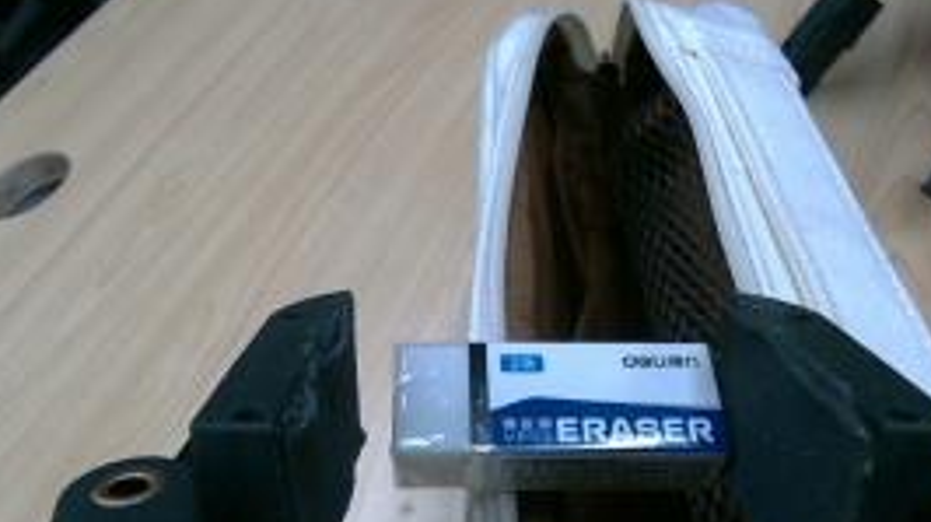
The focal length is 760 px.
With only the camera's flash as light, would the eraser seen at (526, 415) receive more flash light than the white pouch seen at (593, 253)?
Options: yes | no
yes
Making a collage where they overlap and the real depth order is kept, which of the eraser seen at (526, 415) or the white pouch seen at (593, 253) goes behind?
Options: the white pouch | the eraser
the white pouch
